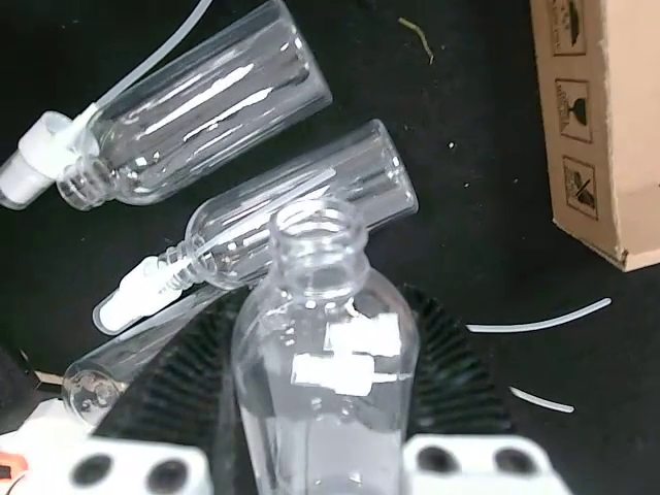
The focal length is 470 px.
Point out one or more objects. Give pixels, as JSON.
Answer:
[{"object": "clear bottle", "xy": [328, 308]}]

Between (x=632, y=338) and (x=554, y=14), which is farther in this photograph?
(x=632, y=338)

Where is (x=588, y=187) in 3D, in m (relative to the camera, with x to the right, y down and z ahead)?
(0.107, -0.023, 0.190)

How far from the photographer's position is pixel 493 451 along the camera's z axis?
7.9cm

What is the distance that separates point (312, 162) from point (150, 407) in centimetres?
12.4

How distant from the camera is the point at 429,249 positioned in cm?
22.8

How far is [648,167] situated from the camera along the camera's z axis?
9.06 inches

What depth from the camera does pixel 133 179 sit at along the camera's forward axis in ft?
0.604

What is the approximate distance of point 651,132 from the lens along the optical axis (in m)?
0.224

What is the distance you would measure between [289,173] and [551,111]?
0.116 meters

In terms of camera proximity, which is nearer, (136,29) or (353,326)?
(353,326)

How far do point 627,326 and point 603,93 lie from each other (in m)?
0.151

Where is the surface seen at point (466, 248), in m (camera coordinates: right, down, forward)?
(0.070, 0.003, 0.230)

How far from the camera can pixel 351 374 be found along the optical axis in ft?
0.342

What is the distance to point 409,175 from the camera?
0.710ft

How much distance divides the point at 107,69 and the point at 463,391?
18.6 centimetres

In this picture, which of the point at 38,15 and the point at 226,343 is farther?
the point at 38,15

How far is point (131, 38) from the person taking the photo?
7.55 inches
